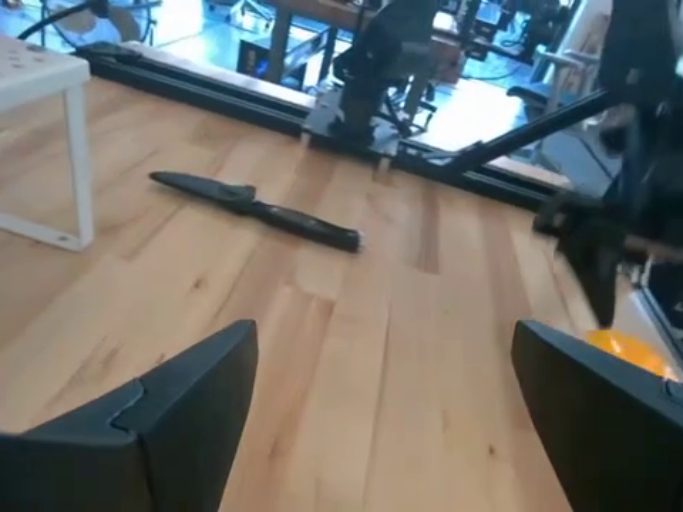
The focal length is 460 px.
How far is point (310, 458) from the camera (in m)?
0.255
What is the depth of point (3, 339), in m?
0.265
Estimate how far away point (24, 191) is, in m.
0.376
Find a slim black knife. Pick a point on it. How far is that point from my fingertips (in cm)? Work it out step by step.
Where the fingertips would meet: pixel (394, 341), depth ≈ 11.0 cm
Slim black knife: pixel (232, 196), depth ≈ 42.8 cm
Ahead = object depth − fingertip depth = 42.8 − 11.0 = 31.8 cm
Right of the fingertips ≈ -12.1 cm
Down from the fingertips ≈ -7.8 cm
Distance = √(ahead² + right² + down²) = √(31.8² + (-12.1)² + (-7.8)²) = 34.9 cm
